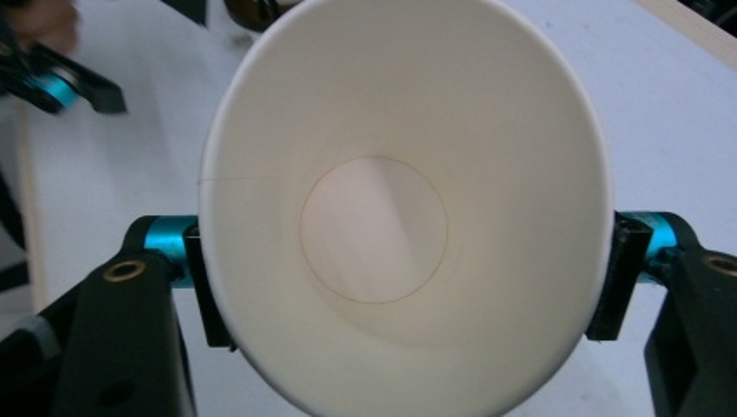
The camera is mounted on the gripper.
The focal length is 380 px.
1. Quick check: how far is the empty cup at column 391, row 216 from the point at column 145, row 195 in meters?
0.201
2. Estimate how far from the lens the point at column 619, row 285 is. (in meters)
0.076
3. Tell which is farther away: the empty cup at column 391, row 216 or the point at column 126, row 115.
point at column 126, row 115
